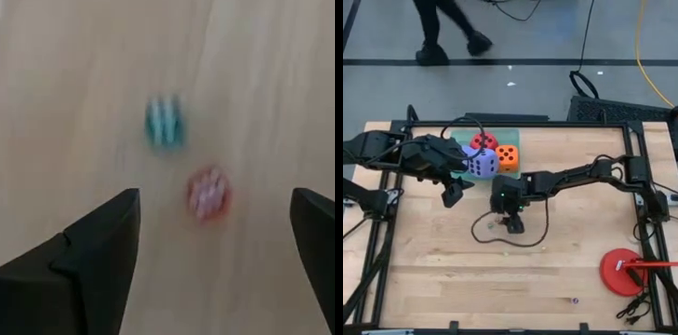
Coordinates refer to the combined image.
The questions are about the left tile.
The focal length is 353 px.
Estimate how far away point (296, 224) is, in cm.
10.2
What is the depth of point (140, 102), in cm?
15.1
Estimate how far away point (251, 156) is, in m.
0.14
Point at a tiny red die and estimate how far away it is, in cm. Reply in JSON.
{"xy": [209, 194], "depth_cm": 13.9}
